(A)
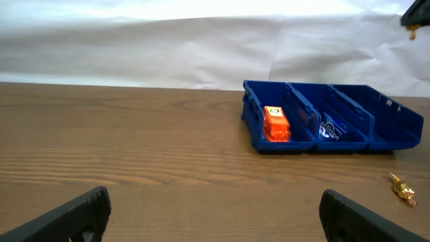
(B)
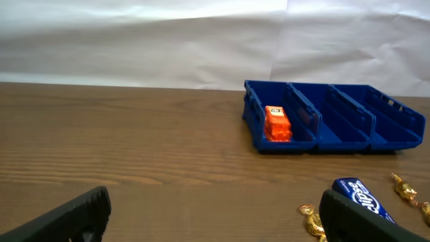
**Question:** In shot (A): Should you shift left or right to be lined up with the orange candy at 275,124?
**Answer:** Right, judging by the image.

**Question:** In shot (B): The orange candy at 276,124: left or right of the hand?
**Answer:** Going by the photo, right.

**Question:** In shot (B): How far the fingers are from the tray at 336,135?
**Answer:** Roughly 44.6 cm.

